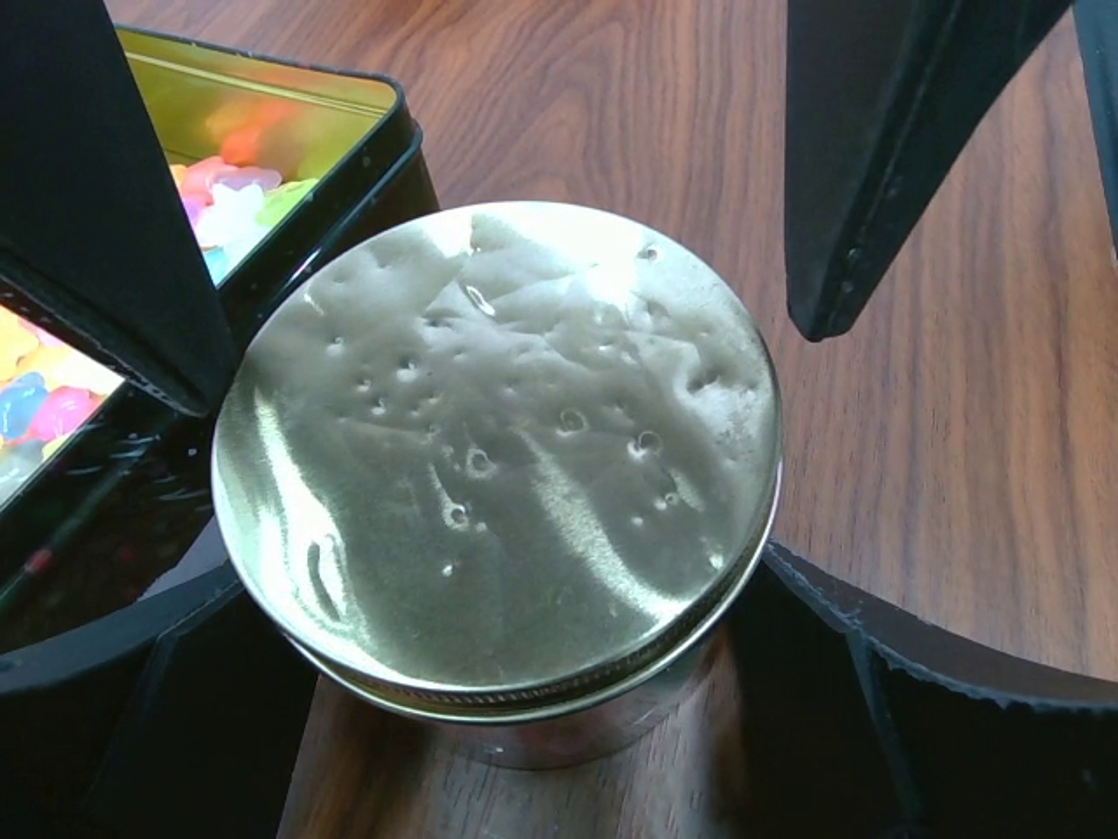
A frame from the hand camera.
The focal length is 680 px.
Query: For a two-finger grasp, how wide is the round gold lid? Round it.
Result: Around 8cm
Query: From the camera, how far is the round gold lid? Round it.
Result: Around 9cm
